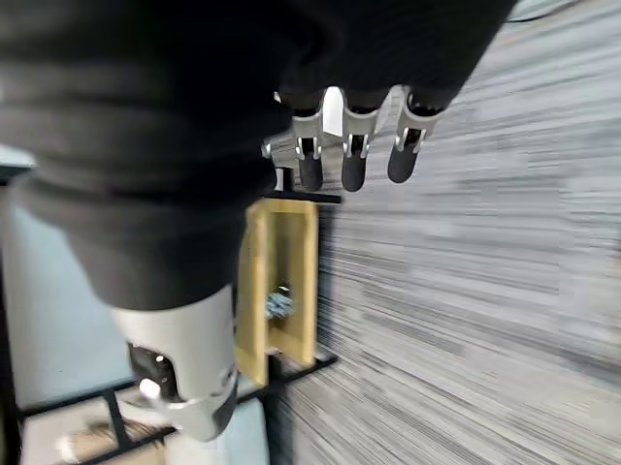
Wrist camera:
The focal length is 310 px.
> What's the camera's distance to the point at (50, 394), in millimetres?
Roughly 733 mm.
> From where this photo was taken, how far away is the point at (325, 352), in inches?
Estimated at 41.7 in.
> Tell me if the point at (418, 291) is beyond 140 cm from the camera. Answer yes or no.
no
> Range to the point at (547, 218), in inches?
I'd say 22.2 in.
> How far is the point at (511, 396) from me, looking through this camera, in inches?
About 24.3 in from the camera.
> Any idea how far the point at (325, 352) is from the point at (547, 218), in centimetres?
About 74.1 cm, straight-line.
